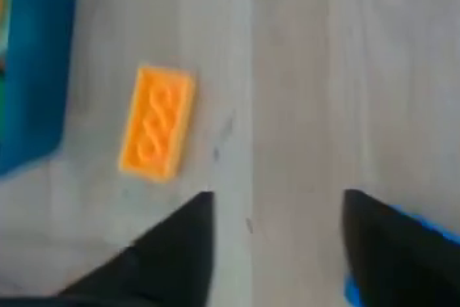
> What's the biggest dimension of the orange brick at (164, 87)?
6.6 cm
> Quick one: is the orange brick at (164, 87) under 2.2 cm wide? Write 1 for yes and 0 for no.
0
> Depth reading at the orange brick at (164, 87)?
25.5 cm
